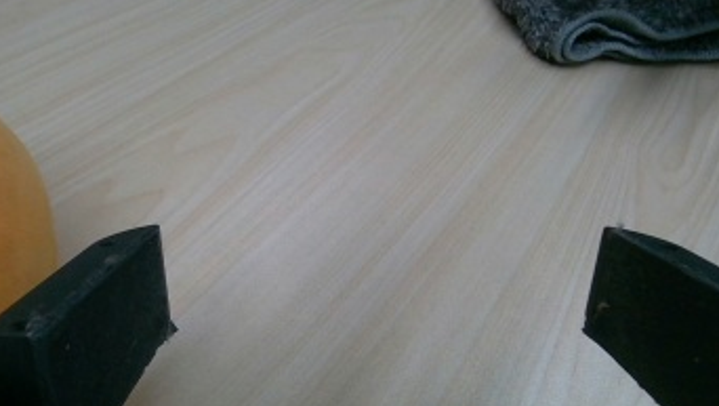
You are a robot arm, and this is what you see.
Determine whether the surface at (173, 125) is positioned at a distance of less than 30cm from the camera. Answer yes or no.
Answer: yes
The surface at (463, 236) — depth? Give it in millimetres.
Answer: 180mm
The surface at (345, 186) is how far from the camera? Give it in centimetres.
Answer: 19.2cm
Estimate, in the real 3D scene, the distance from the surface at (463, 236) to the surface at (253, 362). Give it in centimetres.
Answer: 9.1cm
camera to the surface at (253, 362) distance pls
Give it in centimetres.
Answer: 14.2cm
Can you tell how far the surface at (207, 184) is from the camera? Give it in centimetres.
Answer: 18.8cm
